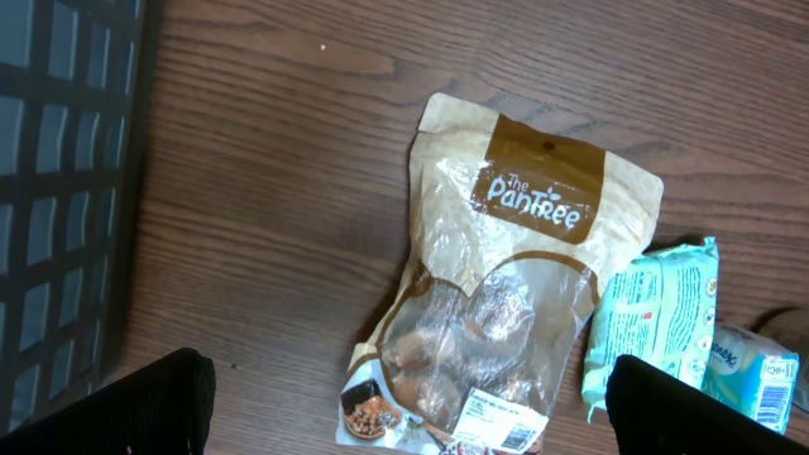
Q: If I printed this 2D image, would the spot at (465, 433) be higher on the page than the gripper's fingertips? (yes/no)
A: No.
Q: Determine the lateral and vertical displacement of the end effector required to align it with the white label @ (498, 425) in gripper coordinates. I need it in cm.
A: Right by 5.7 cm and down by 14.5 cm.
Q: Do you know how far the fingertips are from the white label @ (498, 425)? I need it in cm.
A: 18.5 cm.
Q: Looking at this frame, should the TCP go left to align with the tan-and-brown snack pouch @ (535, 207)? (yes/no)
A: No.
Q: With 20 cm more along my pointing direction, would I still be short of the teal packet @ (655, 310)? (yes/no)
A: No.
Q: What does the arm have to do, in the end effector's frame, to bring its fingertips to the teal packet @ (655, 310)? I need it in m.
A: Right by 0.156 m, down by 0.085 m and forward by 0.135 m.
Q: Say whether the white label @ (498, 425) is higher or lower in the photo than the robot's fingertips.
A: Lower.
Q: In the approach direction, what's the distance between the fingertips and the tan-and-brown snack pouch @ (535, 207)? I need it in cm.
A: 14.3 cm.
